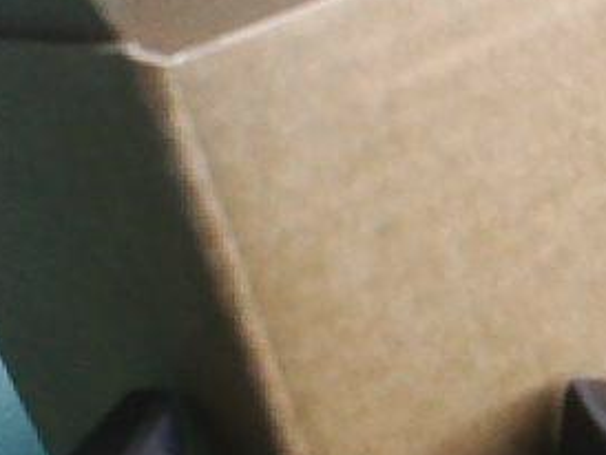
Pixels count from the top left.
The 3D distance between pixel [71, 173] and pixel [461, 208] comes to 43 millimeters.
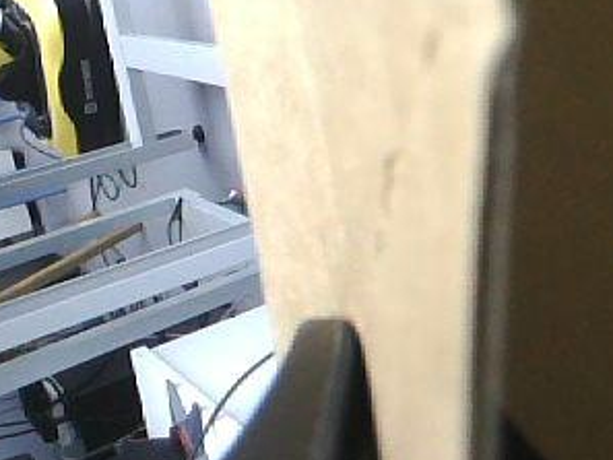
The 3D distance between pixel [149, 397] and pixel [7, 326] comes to 317 millimeters.
